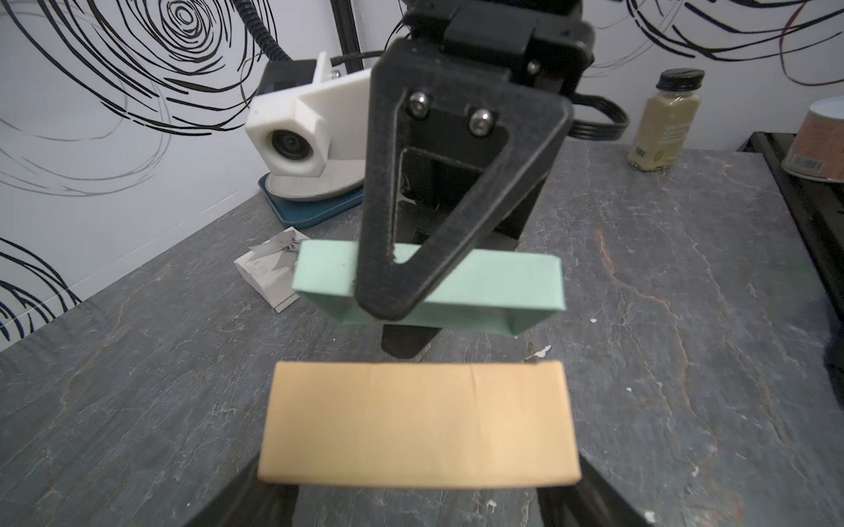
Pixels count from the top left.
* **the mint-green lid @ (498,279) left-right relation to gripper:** Right
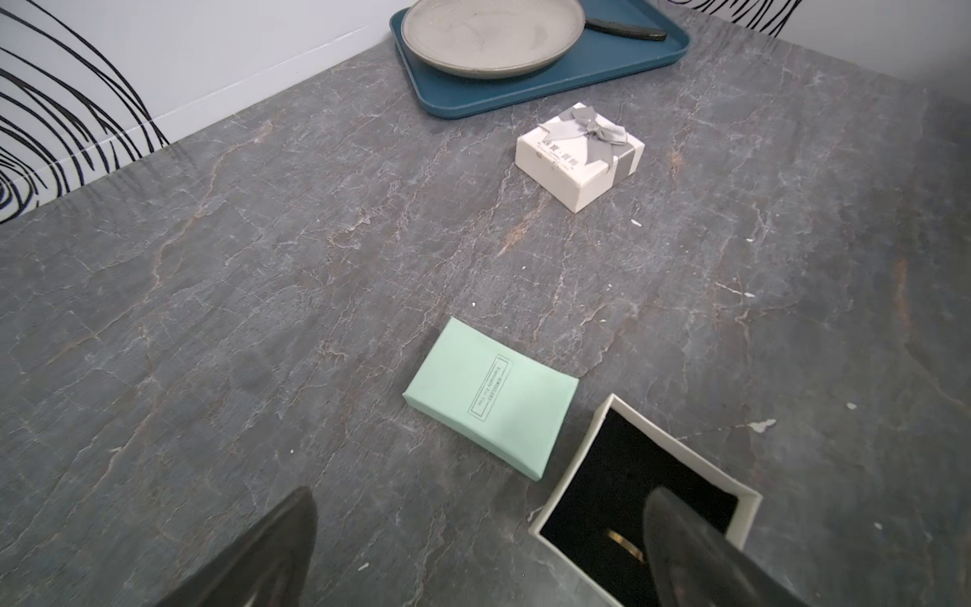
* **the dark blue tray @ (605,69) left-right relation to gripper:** Right
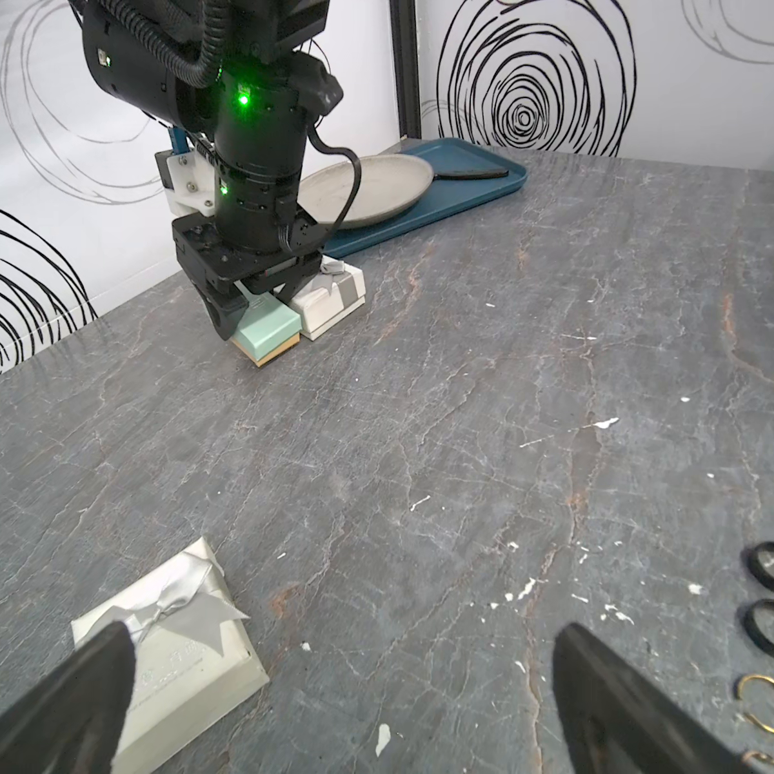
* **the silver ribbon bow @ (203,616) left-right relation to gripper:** Left
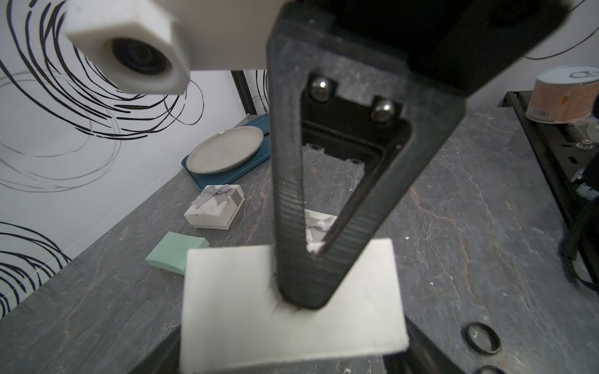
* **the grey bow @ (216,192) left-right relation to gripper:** Left
